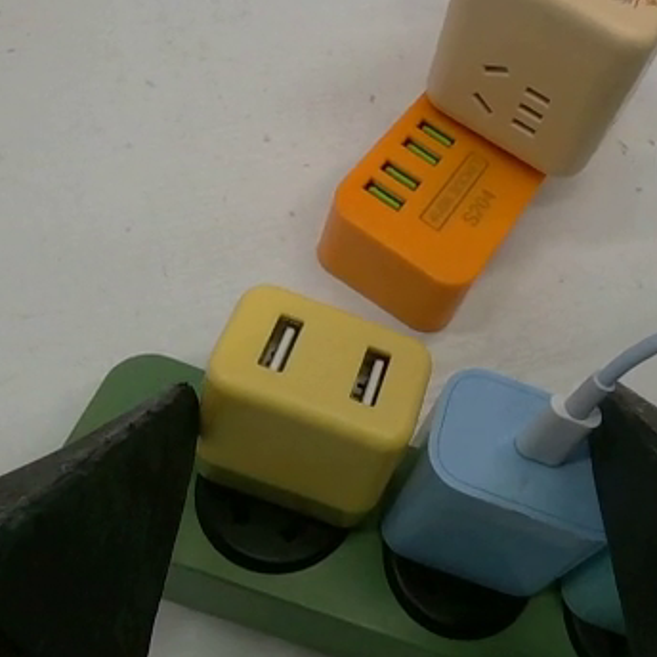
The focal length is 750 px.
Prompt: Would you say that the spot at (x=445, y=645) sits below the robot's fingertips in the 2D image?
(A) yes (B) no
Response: A

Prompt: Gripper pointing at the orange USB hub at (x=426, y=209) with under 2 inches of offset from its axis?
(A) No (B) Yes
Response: B

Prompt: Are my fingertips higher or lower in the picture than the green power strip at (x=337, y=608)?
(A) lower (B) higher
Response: B

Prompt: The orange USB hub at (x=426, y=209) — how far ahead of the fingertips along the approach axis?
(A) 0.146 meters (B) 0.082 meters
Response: B

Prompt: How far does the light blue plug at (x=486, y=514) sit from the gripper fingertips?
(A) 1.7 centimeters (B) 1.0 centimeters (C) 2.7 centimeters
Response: C

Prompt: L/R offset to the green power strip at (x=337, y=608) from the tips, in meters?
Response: left: 0.013 meters

